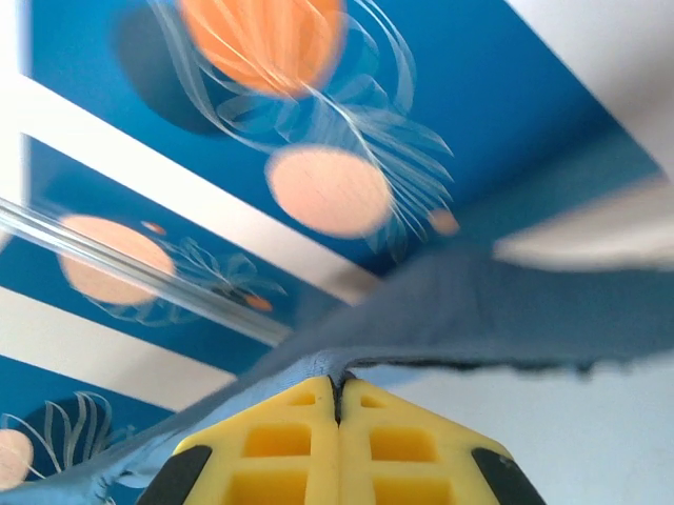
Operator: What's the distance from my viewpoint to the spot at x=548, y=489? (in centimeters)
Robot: 49.4
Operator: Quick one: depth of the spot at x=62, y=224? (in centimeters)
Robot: 80.8
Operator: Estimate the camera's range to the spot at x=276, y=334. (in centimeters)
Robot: 100.9
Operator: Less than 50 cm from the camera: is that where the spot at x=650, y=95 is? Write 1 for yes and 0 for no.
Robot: 1
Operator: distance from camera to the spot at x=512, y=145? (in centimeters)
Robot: 43.2
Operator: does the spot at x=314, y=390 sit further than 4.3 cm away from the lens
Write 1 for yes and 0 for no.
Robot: 1
